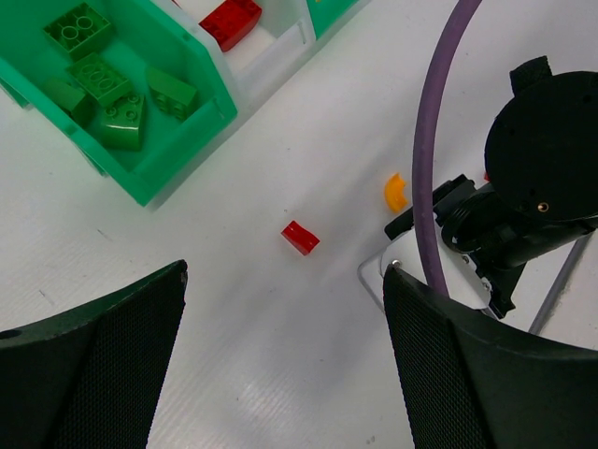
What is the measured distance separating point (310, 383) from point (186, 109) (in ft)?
0.878

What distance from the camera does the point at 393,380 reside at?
344 mm

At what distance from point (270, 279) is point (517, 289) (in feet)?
0.902

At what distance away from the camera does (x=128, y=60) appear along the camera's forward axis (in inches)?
13.58

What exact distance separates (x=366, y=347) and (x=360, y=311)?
0.109 feet

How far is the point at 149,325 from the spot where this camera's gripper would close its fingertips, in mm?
55

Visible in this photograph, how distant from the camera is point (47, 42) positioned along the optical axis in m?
0.323

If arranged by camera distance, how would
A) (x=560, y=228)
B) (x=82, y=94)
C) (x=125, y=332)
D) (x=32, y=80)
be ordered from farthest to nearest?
(x=32, y=80) → (x=82, y=94) → (x=560, y=228) → (x=125, y=332)

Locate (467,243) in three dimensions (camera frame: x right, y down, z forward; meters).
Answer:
(0.106, 0.011, 0.228)

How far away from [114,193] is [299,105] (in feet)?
0.659

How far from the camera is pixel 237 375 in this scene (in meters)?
0.312

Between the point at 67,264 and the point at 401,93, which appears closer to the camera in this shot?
the point at 67,264

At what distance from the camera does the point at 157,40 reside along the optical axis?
0.304 m

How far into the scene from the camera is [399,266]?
188mm

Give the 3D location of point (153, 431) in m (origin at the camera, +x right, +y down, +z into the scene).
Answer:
(-0.115, 0.163, 0.288)

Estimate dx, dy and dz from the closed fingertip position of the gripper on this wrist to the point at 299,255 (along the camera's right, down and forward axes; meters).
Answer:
(0.008, 0.010, 0.199)

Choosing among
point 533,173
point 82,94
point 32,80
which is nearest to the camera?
point 533,173

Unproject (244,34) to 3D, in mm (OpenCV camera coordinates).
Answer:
(-55, -200, 378)

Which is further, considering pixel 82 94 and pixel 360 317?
pixel 360 317

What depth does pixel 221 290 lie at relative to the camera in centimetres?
32.5

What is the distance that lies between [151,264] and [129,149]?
4.16 inches

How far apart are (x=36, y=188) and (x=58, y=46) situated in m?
0.125

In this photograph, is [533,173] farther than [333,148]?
No

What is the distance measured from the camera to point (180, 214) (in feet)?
1.084

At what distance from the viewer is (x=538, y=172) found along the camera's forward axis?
0.144 m

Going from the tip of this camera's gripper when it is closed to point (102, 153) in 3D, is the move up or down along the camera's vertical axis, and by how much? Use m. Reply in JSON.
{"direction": "up", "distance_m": 0.069}

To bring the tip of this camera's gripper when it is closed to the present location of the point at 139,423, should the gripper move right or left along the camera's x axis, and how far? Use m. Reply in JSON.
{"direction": "left", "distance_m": 0.041}
